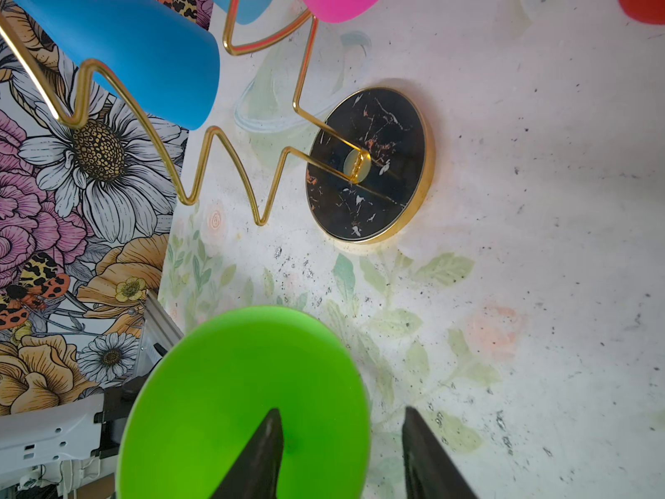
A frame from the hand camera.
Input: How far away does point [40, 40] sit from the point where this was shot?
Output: about 0.484 m
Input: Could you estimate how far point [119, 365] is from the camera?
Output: about 0.704 m
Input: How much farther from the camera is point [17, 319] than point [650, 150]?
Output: about 0.369 m
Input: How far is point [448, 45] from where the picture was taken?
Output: about 0.273 m
